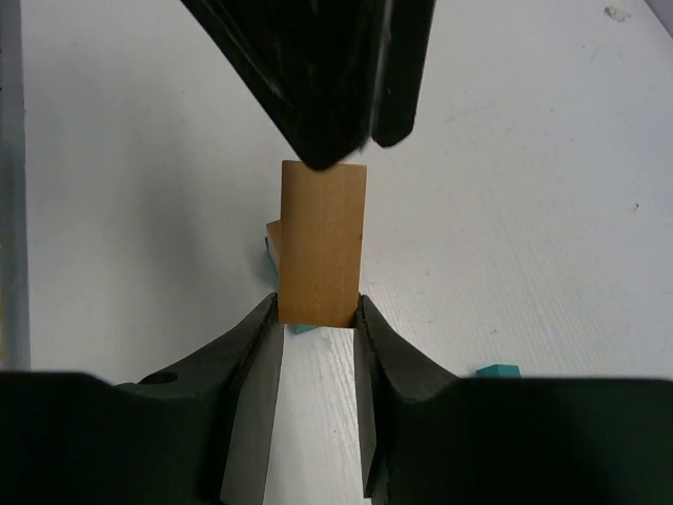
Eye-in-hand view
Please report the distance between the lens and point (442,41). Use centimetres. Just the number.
44.4
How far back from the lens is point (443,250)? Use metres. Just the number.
0.352
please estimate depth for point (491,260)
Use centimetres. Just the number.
35.3
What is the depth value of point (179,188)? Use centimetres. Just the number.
34.9
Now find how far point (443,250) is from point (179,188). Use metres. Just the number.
0.231
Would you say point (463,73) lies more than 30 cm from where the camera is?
Yes.
